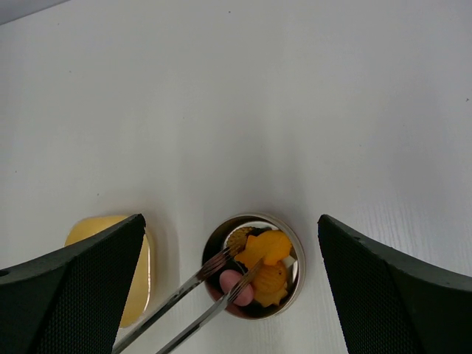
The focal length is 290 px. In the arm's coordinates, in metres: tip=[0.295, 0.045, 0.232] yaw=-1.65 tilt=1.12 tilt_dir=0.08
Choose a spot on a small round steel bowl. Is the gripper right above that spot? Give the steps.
Small round steel bowl: pixel (253, 311)
Going straight down, the gripper lands at: (280, 232)
Gap right in the picture ≈ -0.032 m
Gap up in the picture ≈ -0.085 m
Picture right, in the arm's axes = (cos(yaw), sin(yaw)) = (cos(-1.65), sin(-1.65)) = (-0.079, -0.997)
Picture up, in the arm's axes = (-sin(yaw), cos(yaw)) = (0.997, -0.079)
Move = gap right * picture right + gap up * picture up = -0.032 * (-0.079, -0.997) + (-0.085) * (0.997, -0.079) = (-0.082, 0.039) m
Goal = tip + move = (0.295, 0.045) + (-0.082, 0.039) = (0.213, 0.084) m
Length of the move = sqrt((-0.082)^2 + 0.039^2) = 0.091 m
Lined up (within 0.02 m)? 0.091 >= 0.02, so no
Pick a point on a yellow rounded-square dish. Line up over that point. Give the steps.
Yellow rounded-square dish: pixel (87, 228)
Going straight down, the gripper lands at: (280, 232)
Gap right in the picture ≈ -0.275 m
Gap up in the picture ≈ 0.007 m
Picture right, in the arm's axes = (cos(yaw), sin(yaw)) = (cos(-1.65), sin(-1.65)) = (-0.079, -0.997)
Picture up, in the arm's axes = (-sin(yaw), cos(yaw)) = (0.997, -0.079)
Move = gap right * picture right + gap up * picture up = -0.275 * (-0.079, -0.997) + 0.007 * (0.997, -0.079) = (0.029, 0.274) m
Goal = tip + move = (0.295, 0.045) + (0.029, 0.274) = (0.324, 0.319) m
Length of the move = sqrt(0.029^2 + 0.274^2) = 0.276 m
Already lined up (within 0.02 m)? 0.276 >= 0.02, so no
